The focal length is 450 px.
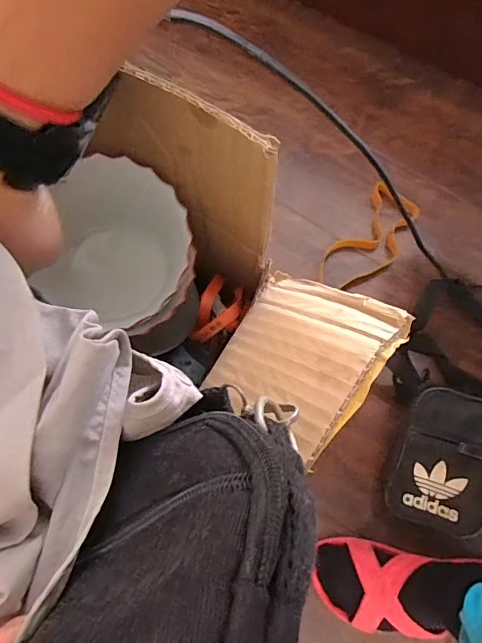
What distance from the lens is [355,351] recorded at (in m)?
0.220

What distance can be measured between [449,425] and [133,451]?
0.488m

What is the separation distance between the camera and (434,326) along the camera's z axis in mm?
666

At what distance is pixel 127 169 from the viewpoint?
0.287 metres

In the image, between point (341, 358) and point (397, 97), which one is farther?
point (397, 97)

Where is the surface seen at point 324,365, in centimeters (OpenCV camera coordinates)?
(4.1, 2.2, 22.3)

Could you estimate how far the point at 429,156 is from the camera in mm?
755

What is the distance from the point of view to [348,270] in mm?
690

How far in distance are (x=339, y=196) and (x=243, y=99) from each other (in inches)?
9.85

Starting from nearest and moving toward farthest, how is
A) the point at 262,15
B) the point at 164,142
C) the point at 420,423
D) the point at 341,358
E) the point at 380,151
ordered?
the point at 341,358, the point at 164,142, the point at 420,423, the point at 380,151, the point at 262,15

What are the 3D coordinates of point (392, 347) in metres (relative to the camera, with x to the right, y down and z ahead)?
(0.074, 0.013, 0.222)

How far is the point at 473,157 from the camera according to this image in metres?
0.748

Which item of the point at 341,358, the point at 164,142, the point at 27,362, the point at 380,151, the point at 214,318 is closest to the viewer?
the point at 27,362

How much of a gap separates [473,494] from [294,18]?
88.4 cm

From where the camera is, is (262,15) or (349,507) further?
(262,15)

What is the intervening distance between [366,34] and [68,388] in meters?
0.909

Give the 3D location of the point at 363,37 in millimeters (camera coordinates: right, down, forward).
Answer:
(225, -522, 828)

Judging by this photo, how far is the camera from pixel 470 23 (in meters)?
0.712

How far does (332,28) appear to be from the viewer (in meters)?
0.855

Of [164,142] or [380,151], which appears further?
[380,151]

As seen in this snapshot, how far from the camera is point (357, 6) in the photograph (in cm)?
76.6

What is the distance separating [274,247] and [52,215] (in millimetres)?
483

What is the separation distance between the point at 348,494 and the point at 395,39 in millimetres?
760
